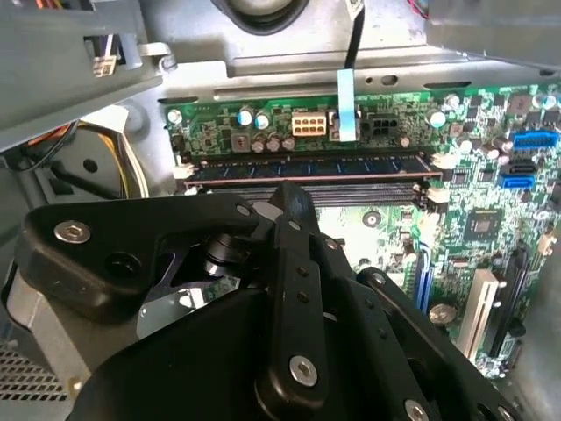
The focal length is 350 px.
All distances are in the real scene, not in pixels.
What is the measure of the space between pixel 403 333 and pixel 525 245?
0.180m

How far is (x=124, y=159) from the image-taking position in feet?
0.726

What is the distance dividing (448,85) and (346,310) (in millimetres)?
162

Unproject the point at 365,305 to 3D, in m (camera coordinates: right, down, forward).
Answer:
(0.022, 0.025, 0.090)

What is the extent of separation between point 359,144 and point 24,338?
179mm

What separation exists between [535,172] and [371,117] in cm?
10.0

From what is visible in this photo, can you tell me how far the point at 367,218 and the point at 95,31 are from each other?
0.584 ft

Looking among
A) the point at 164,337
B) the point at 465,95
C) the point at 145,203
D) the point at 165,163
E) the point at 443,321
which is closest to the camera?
the point at 164,337

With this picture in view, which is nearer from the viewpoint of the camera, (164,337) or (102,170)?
(164,337)

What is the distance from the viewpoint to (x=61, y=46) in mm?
123

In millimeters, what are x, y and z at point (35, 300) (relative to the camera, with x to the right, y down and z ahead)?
(-47, 17, 66)

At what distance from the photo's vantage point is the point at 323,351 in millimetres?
69

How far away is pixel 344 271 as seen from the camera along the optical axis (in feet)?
0.362

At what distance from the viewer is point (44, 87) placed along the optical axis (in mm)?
114

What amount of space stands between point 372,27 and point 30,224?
0.188m

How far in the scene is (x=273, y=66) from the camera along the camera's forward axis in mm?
200

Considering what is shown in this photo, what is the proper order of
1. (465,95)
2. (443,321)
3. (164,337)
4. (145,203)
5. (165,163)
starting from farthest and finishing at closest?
(443,321) > (165,163) > (465,95) > (145,203) > (164,337)

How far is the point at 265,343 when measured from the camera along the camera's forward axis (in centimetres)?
6.9

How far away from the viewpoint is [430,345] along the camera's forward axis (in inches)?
3.64

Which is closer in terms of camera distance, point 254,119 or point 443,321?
point 254,119

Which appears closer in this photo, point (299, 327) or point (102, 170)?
point (299, 327)

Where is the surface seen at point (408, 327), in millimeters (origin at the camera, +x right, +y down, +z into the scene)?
(37, 34, 99)

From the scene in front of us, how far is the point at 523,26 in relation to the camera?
0.100 metres
